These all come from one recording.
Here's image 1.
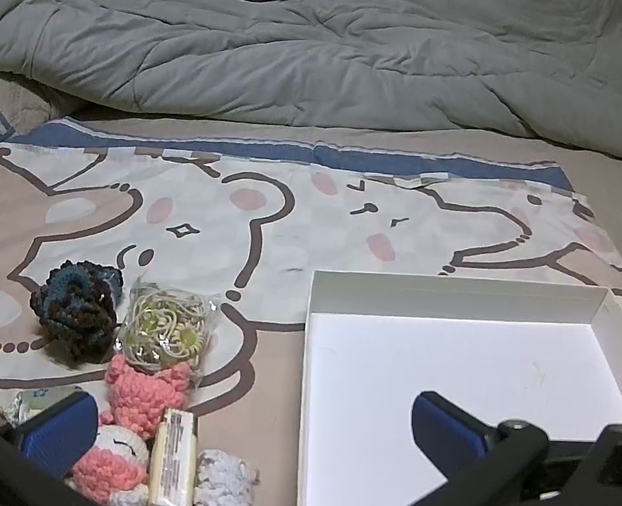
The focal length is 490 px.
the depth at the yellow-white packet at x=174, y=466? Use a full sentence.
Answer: Measured from the camera, the yellow-white packet at x=174, y=466 is 0.263 m away.
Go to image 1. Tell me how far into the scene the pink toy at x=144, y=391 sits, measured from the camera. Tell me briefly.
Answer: The depth of the pink toy at x=144, y=391 is 0.315 m.
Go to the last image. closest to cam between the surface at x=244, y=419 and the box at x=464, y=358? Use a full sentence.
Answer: For the surface at x=244, y=419 versus the box at x=464, y=358, closer to the camera is the surface at x=244, y=419.
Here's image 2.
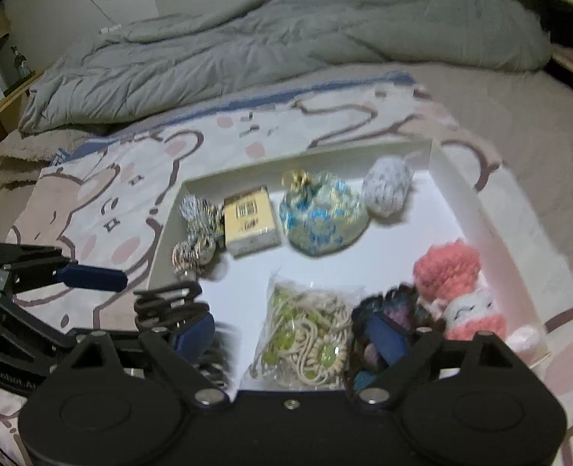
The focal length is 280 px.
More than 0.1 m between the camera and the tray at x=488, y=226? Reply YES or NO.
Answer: YES
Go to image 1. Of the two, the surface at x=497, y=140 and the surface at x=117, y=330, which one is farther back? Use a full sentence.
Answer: From the camera's viewpoint, the farther of the surface at x=497, y=140 and the surface at x=117, y=330 is the surface at x=497, y=140.
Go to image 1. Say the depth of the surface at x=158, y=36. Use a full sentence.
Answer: From the lens, the surface at x=158, y=36 is about 0.766 m away.
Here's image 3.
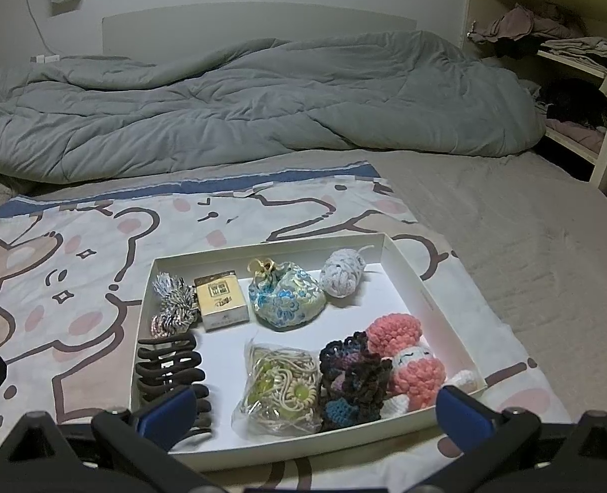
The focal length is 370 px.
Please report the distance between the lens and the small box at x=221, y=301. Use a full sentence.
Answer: The camera sees the small box at x=221, y=301 at a depth of 0.419 m.
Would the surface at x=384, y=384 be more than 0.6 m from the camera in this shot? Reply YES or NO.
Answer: NO
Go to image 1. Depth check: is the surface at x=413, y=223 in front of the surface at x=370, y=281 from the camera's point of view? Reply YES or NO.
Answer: NO
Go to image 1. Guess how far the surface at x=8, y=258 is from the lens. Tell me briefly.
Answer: The depth at the surface at x=8, y=258 is 0.470 m.
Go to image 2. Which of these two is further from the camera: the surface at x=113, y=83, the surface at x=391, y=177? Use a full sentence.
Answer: Of the pair the surface at x=113, y=83 and the surface at x=391, y=177, the one farther out is the surface at x=113, y=83.
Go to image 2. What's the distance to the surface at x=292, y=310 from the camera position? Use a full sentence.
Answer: Seen from the camera, the surface at x=292, y=310 lies at a depth of 0.205 m.
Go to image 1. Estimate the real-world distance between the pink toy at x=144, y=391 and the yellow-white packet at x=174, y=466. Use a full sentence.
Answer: The segment joining the pink toy at x=144, y=391 and the yellow-white packet at x=174, y=466 has a length of 0.070 m.
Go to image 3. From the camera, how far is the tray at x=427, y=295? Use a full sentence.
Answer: Along the camera's viewing axis, the tray at x=427, y=295 is 0.406 m out.
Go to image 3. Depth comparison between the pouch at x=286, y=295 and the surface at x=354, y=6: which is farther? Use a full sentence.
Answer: As for the pouch at x=286, y=295 and the surface at x=354, y=6, the farther away is the surface at x=354, y=6.
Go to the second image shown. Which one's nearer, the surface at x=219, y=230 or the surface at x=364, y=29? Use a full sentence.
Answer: Looking at the surface at x=219, y=230 and the surface at x=364, y=29, what sits nearer the lens is the surface at x=219, y=230.
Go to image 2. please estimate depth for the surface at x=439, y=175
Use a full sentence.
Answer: From where the picture was taken, the surface at x=439, y=175 is about 0.295 m away.
